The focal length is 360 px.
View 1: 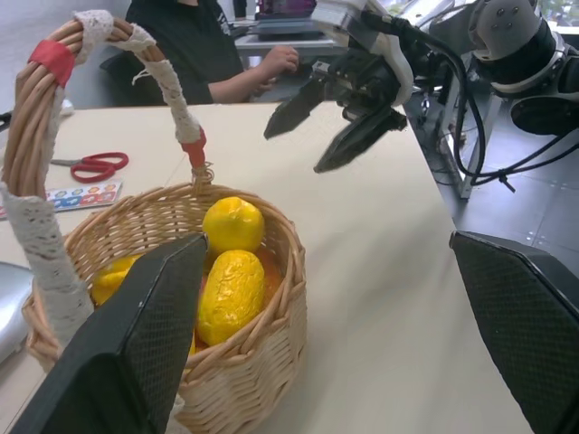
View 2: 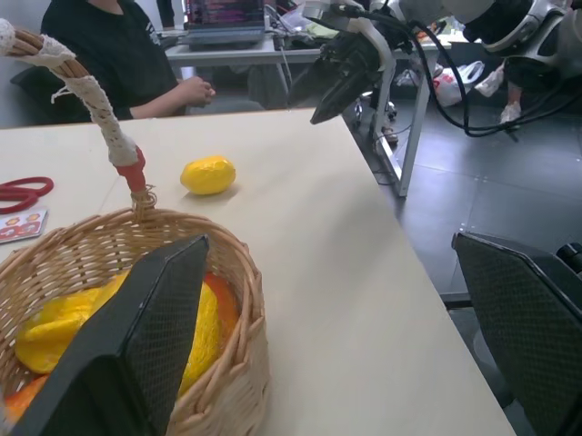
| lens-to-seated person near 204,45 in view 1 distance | 98.7 centimetres. |
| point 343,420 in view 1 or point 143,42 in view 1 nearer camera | Point 143,42 in view 1. |
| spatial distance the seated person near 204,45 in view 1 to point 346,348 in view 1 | 94.5 centimetres. |
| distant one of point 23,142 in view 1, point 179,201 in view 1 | Point 179,201 in view 1. |
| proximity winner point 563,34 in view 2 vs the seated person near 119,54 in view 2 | Point 563,34 in view 2. |
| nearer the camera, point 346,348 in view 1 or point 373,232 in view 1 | Point 346,348 in view 1. |
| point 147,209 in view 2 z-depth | 31.1 centimetres. |
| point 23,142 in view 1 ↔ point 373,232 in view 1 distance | 36.3 centimetres. |
